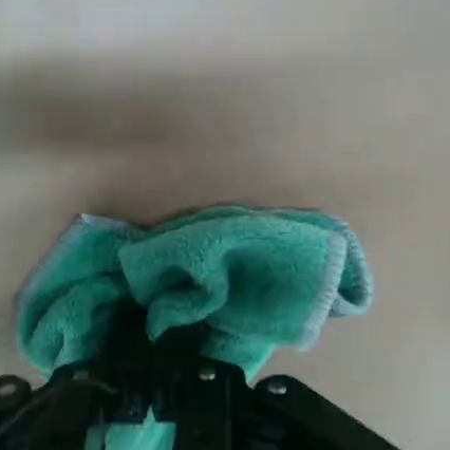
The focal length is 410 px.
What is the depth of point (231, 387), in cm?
9.9
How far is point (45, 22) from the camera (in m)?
0.12
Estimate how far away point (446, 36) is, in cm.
15.0
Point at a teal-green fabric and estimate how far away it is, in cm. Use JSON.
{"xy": [263, 275], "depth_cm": 13.6}
